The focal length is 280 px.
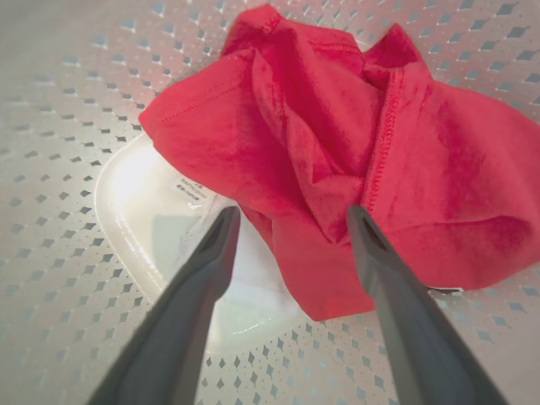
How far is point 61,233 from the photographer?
0.574 ft

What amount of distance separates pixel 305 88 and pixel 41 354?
176 mm

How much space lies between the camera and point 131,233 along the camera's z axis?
0.219 meters

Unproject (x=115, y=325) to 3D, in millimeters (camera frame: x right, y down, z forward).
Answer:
(-94, 75, 179)

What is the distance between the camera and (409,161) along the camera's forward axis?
122 mm

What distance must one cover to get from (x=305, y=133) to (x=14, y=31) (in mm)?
112

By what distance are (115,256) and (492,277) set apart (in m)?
0.235

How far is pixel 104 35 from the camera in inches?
4.86

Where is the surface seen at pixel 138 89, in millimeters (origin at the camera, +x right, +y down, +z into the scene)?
(-78, -68, 171)

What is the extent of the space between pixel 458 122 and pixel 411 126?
0.020 metres

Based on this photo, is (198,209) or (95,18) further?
(198,209)

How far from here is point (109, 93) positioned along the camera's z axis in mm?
160

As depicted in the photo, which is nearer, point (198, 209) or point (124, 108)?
point (124, 108)

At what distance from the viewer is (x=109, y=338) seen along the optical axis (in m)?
0.171

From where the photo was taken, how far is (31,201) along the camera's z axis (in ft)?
0.521

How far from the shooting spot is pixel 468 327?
13.6 cm

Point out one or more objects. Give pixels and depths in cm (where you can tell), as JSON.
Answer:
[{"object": "small label", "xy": [190, 188]}, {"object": "red clothing", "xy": [339, 141], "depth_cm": 12.5}]

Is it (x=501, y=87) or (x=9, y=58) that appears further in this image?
(x=501, y=87)
